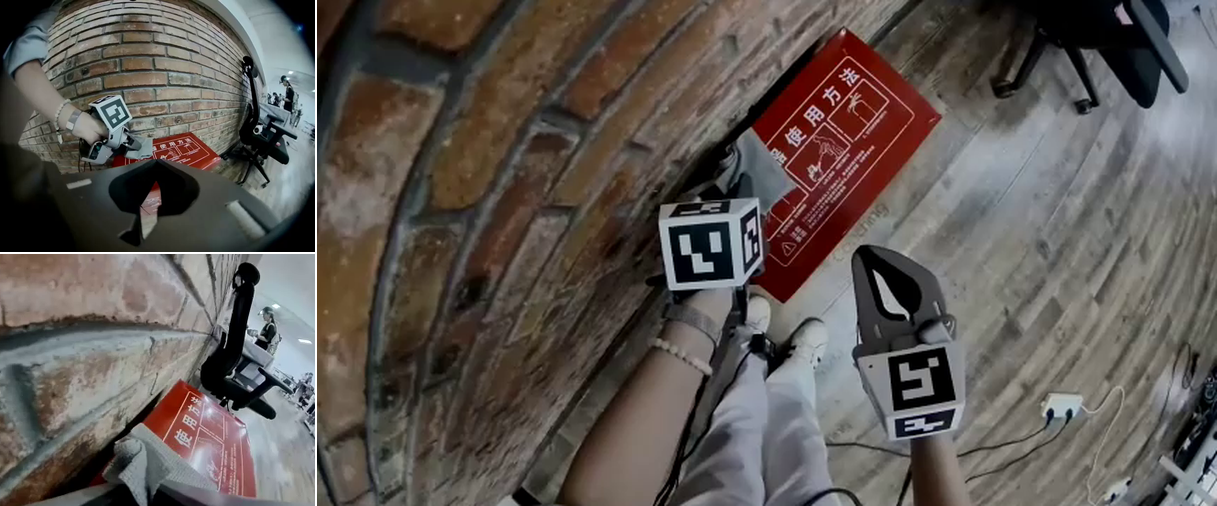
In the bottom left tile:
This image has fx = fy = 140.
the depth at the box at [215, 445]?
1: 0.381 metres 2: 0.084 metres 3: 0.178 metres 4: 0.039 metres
3
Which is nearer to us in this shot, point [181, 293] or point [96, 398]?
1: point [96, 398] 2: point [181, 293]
1
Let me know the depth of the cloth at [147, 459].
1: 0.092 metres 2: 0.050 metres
1
